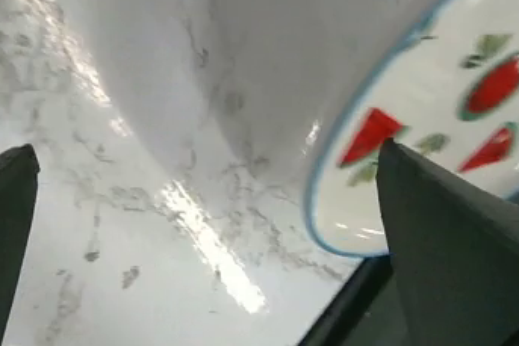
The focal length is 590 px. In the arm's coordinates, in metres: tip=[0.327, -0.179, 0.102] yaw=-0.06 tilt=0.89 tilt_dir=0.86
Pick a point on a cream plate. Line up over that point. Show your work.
Cream plate: pixel (503, 67)
Where the gripper would land: (53, 92)
Offset right in the picture ≈ 0.167 m
Offset up in the picture ≈ 0.003 m
Picture right, in the arm's axes = (cos(yaw), sin(yaw)) = (cos(-0.06), sin(-0.06)) = (0.998, -0.060)
Picture up, in the arm's axes = (-sin(yaw), cos(yaw)) = (0.060, 0.998)
Move = offset right × picture right + offset up × picture up = 0.167 × (0.998, -0.060) + 0.003 × (0.060, 0.998) = (0.167, -0.007) m
New position = tip + move = (0.327, -0.179) + (0.167, -0.007) = (0.494, -0.186) m
Distance to move = √(0.167² + (-0.007)²) = 0.167 m
Lined up before moving (within 0.02 m)? 0.167 ≥ 0.02, so no
